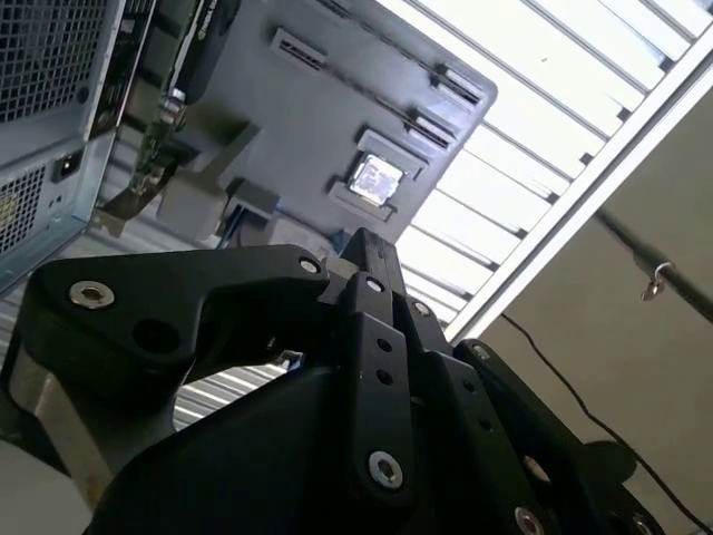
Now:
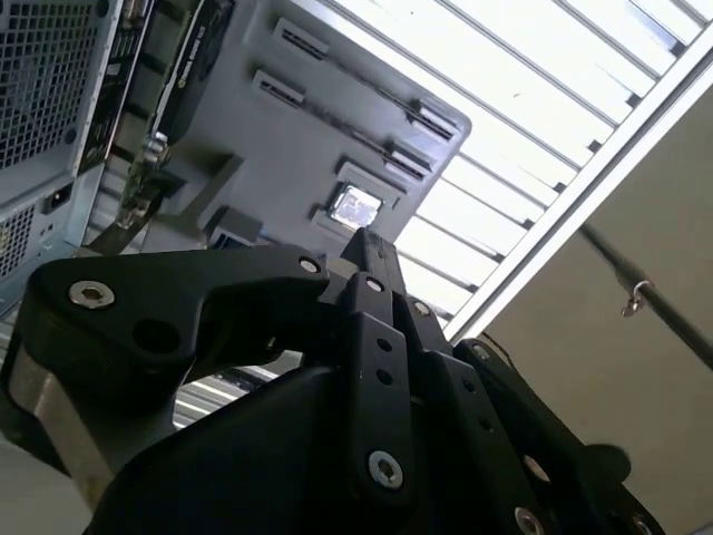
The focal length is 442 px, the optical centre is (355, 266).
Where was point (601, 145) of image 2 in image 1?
[630, 113]
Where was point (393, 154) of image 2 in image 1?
[417, 120]
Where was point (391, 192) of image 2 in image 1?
[413, 162]
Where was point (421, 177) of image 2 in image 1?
[446, 145]
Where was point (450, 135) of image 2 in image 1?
[477, 99]
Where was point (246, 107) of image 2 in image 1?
[264, 71]
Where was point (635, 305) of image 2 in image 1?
[655, 289]
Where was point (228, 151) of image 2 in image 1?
[244, 118]
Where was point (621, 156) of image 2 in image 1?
[650, 126]
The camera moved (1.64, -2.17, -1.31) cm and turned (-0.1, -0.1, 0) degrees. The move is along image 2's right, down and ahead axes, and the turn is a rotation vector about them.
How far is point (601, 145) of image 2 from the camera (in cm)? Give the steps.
Match in image 1: (630, 113)
Lens distortion: small
Corrected for the turn = (630, 113) rotated by (0.1, 0.1, 0) degrees = (631, 112)
Disparity in y = 112 - 145 = -33 px
Pixels from centre = 112 - 266 = -154 px
Depth = (focal length · move down - pixels from centre · move ahead) / disparity = (442 · (-2.17) - (-154) · (-1.31)) / (-33) = (-959.14 - 201.74) / (-33) = -1160.88 / (-33) = 35.2 cm
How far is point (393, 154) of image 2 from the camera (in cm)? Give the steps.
Match in image 1: (417, 120)
Lens distortion: small
Corrected for the turn = (417, 120) rotated by (0.1, 0.1, 0) degrees = (418, 119)
Disparity in y = 119 - 154 = -35 px
Pixels from centre = 119 - 266 = -147 px
Depth = (focal length · move down - pixels from centre · move ahead) / disparity = (442 · (-2.17) - (-147) · (-1.31)) / (-35) = (-959.14 - 192.57) / (-35) = -1151.71 / (-35) = 32.9 cm
